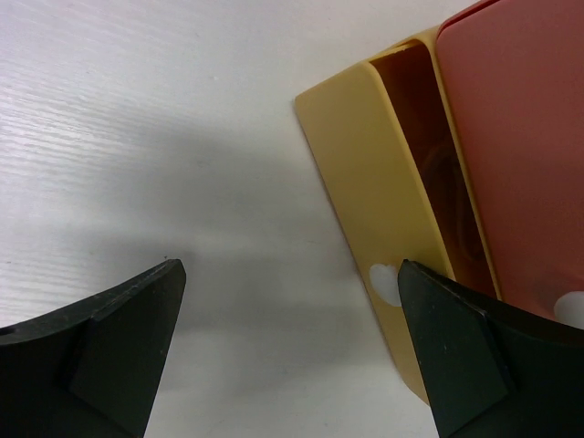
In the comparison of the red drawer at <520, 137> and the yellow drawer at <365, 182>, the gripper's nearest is the yellow drawer.
